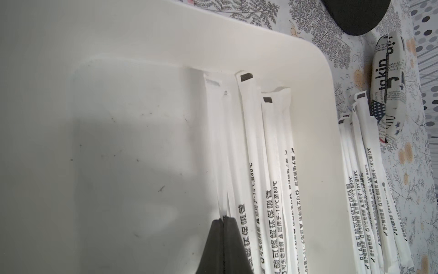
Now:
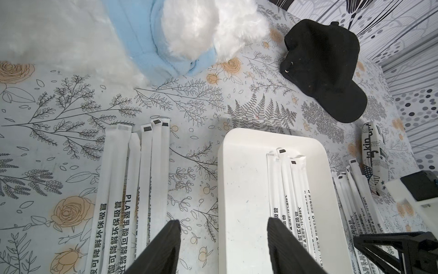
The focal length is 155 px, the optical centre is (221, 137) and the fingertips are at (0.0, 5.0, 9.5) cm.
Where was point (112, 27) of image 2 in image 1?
out of view
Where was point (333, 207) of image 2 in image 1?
[333, 168]
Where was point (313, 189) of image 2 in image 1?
[299, 143]
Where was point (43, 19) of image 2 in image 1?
out of view
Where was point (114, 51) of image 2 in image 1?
out of view
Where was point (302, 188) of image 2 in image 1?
[281, 146]
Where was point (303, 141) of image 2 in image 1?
[292, 45]
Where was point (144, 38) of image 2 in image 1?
out of view
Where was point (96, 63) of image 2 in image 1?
out of view
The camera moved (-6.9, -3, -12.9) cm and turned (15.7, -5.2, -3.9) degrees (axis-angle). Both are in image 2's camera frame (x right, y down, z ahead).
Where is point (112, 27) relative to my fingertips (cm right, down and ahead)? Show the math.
Match in image 1: out of view, so can't triangulate
Estimated depth ≈ 13.3 cm
Right of the camera ≈ -9.4 cm
Down from the camera ≈ -8.9 cm
From the fingertips = (right, down, depth) − fingertips = (-9.4, -8.9, 13.3) − (0.0, 5.0, 9.5) = (-9.4, -13.9, 3.8) cm
Between the fingers? no
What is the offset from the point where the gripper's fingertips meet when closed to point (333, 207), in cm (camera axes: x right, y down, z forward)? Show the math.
Match in image 1: (333, 168)
Lens distortion: small
Without the rotation = (333, 168) rotated by (-15.7, 5.2, 3.9) degrees = (366, 231)
Parallax in x = 366 − 333 = 33 px
Pixels from centre = 366 − 221 = 145 px
Depth = (focal length × move right − pixels from centre × move ahead) / parallax = (155 × (-6.9) − 145 × (-12.9)) / 33 = (-1069.5 − (-1870.5)) / 33 = 801 / 33 = 24.3 cm
Right of the camera ≈ 17.7 cm
Down from the camera ≈ 10.2 cm
From the fingertips = (right, down, depth) − fingertips = (17.7, 10.2, 24.3) − (0.0, 5.0, 9.5) = (17.7, 5.2, 14.8) cm
Between the fingers? no
